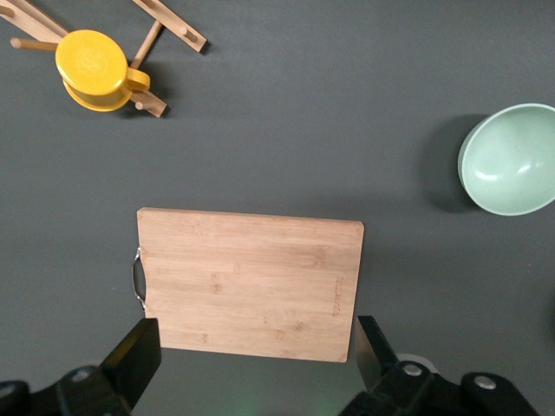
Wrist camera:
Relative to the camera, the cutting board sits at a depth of 513 millimetres.
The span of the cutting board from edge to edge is 325 millimetres.
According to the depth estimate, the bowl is 441 millimetres from the camera.
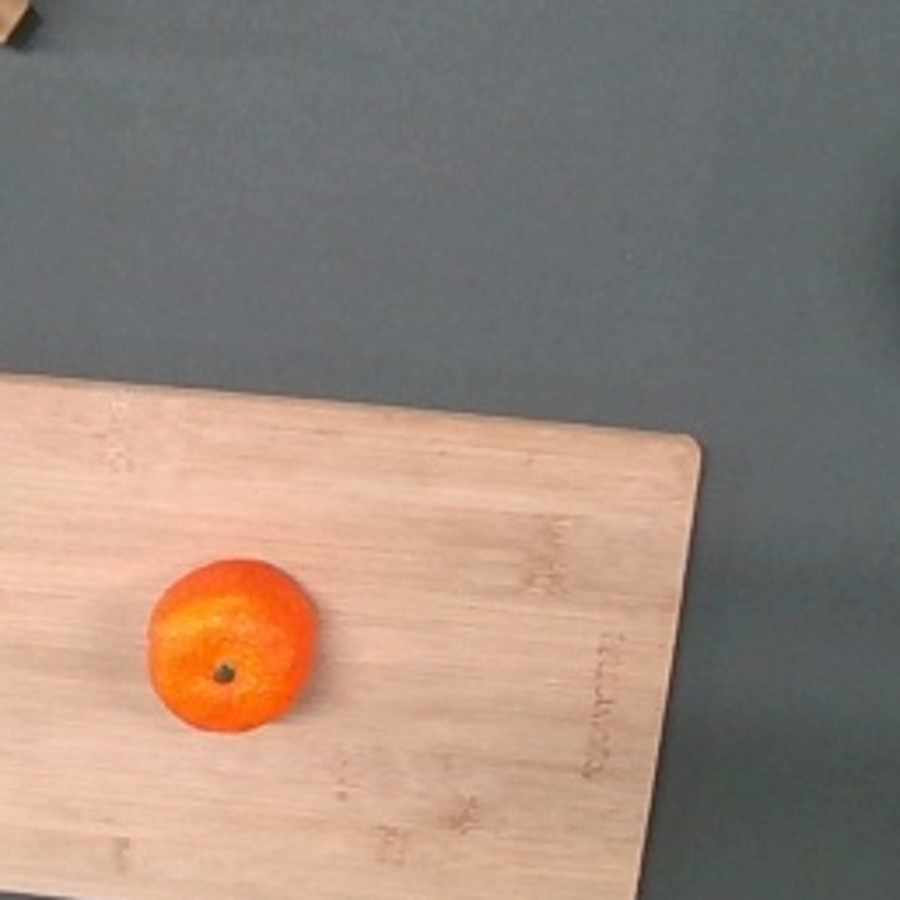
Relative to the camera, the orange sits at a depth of 527 millimetres.
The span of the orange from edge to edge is 65 millimetres.
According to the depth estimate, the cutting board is 595 millimetres from the camera.
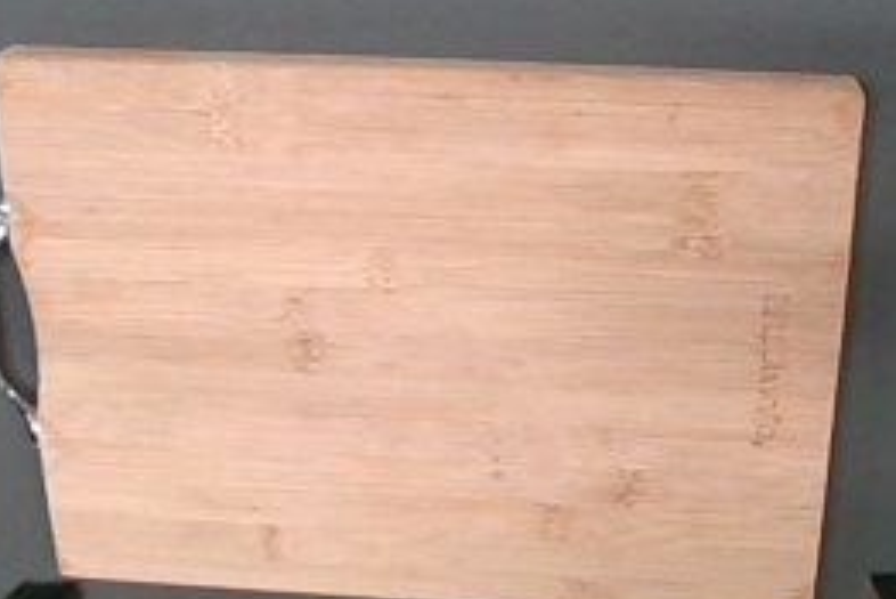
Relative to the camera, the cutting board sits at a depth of 527 millimetres.
